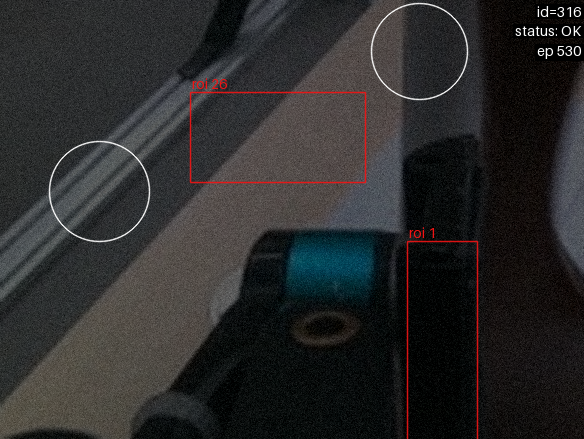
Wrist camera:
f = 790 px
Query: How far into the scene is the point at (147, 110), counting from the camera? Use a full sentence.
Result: The depth of the point at (147, 110) is 137 centimetres.
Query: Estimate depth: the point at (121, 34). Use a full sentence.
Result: From the lens, the point at (121, 34) is about 148 centimetres away.
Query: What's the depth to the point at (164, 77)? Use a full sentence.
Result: The distance from the camera to the point at (164, 77) is 142 centimetres.
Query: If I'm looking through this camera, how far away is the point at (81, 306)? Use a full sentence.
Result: Measured from the camera, the point at (81, 306) is 121 centimetres away.
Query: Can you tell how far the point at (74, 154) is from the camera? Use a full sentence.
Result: Measured from the camera, the point at (74, 154) is 134 centimetres away.
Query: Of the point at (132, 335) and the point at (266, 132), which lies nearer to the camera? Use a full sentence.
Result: Depth-wise, of the point at (132, 335) and the point at (266, 132), the nearer is the point at (132, 335).
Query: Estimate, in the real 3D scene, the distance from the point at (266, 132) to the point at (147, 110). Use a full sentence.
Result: The distance from the point at (266, 132) to the point at (147, 110) is 84 centimetres.
